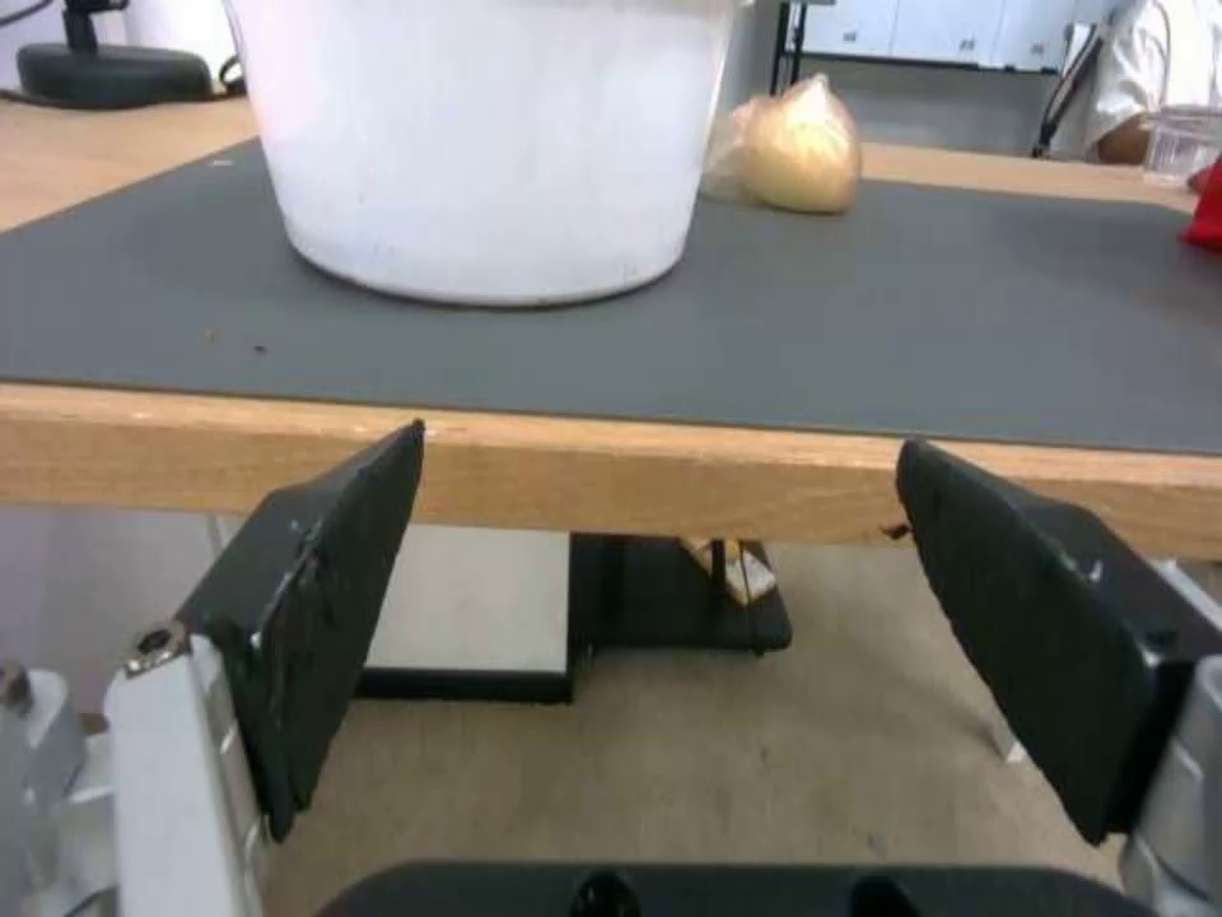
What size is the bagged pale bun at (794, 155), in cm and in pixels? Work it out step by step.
True size ≈ 8.3 cm
Opposite edges: (732, 179), (855, 134)
Size in pixels = √((855 − 732)² + (179 − 134)²) = 131 px
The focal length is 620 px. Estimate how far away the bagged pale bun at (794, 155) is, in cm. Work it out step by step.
Distance from the camera = focal length × true size / size in pixels = 620 × 8.3 / 131 = 39.3 cm
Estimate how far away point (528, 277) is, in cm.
23.7
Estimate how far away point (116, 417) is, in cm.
17.7
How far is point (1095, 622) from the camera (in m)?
0.079
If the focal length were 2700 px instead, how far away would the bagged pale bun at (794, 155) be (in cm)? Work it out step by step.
Distance from the camera = focal length × true size / size in pixels = 2700 × 8.3 / 131 = 171.1 cm
